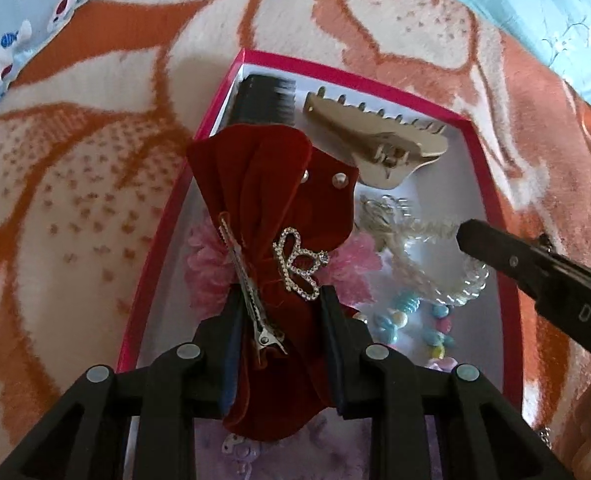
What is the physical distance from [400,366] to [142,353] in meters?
0.102

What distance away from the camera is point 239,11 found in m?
0.243

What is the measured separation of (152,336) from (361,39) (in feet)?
1.055

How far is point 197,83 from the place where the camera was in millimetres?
205

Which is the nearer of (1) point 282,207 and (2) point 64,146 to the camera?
(1) point 282,207

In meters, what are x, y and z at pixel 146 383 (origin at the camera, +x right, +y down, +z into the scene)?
(-0.040, 0.040, 0.070)

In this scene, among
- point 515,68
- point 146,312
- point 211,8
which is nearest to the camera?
point 146,312

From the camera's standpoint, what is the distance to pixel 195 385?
0.231ft

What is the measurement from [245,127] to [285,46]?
6.80 inches

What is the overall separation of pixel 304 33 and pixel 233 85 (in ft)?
0.392

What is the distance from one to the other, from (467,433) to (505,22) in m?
0.560

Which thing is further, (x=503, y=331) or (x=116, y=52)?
(x=116, y=52)

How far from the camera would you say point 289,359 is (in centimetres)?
10.1

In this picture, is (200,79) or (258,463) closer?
(258,463)

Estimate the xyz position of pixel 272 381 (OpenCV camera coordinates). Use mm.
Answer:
(-7, 50, 99)

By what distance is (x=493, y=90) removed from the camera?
12.36 inches

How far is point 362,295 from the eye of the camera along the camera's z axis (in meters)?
0.131

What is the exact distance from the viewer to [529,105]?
0.321 meters

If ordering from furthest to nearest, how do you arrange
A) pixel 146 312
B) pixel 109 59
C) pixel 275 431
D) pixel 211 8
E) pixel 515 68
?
pixel 515 68, pixel 211 8, pixel 109 59, pixel 146 312, pixel 275 431

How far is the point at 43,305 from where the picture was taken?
4.68 inches

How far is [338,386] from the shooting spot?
76 millimetres

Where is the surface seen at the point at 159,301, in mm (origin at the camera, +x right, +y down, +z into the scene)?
(-60, 28, 125)

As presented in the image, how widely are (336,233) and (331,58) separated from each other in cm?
20.4
